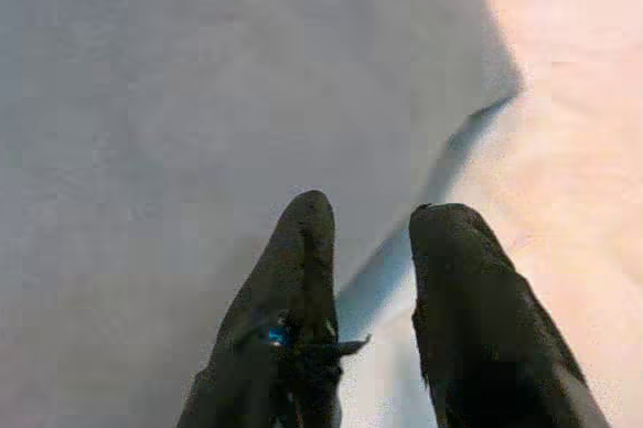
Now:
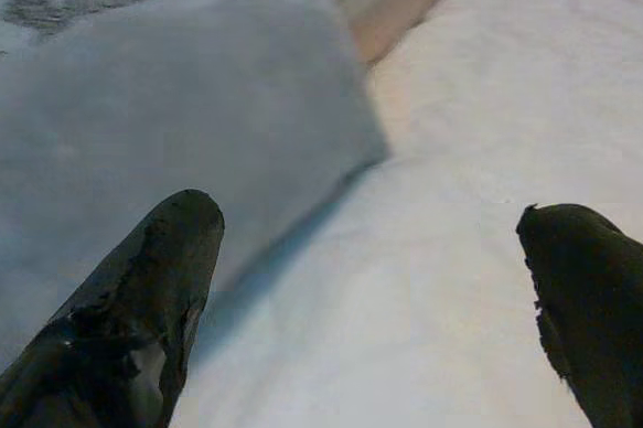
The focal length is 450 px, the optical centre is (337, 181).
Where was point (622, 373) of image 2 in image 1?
on the gripper
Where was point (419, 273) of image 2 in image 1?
[486, 175]
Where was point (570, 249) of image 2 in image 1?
on the gripper
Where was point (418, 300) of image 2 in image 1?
[494, 213]
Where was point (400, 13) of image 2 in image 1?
out of view
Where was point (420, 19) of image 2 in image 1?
out of view
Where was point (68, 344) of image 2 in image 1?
on the gripper
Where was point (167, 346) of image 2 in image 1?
on the gripper
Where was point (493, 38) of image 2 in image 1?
out of view
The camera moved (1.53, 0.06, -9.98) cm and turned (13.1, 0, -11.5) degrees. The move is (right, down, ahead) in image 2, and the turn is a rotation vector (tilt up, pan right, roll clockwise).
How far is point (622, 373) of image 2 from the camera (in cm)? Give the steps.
Match in image 1: it moves with the camera, so can't triangulate
Depth: about 6.7 cm
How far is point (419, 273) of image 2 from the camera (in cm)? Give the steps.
Match in image 1: (486, 175)
Lens distortion: small
Corrected for the turn = (486, 175) rotated by (-13.1, 0, 11.5) degrees = (478, 310)
Shift in x = 478 - 419 = 59 px
Pixels from centre = 478 - 337 = 141 px
Depth = (focal length * move right - pixels from centre * move ahead) / shift = (450 * 1.53 - 141 * (-9.98)) / 59 = (688.5 - (-1407.18)) / 59 = 2095.68 / 59 = 35.5 cm
